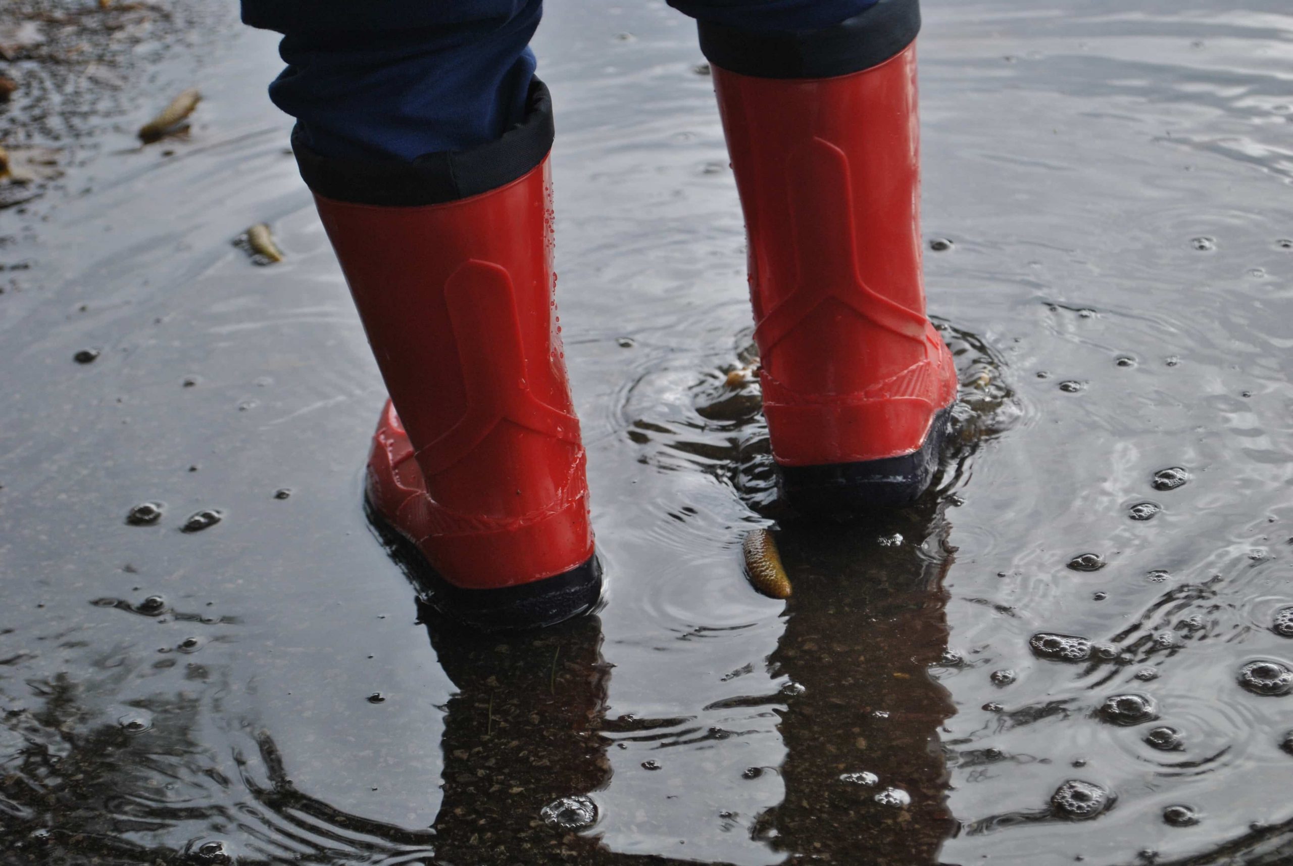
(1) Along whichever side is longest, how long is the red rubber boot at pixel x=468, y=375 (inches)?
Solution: 8.4 inches.
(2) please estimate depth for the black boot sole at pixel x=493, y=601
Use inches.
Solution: 35.2 inches.
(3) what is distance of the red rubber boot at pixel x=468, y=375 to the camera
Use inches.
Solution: 33.5 inches.
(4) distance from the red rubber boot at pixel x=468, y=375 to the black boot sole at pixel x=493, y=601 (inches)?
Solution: 4.4 inches.
